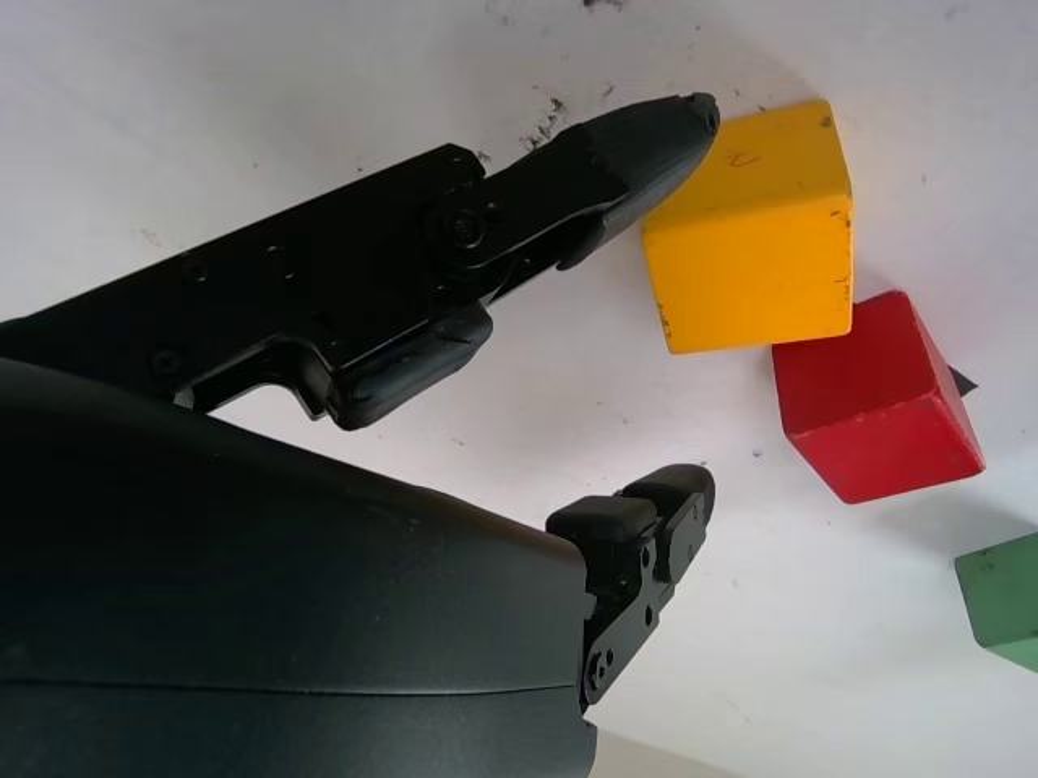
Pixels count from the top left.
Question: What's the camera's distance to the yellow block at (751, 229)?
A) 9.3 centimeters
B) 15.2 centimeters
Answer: B)

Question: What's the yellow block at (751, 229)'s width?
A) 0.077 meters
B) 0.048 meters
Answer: B)

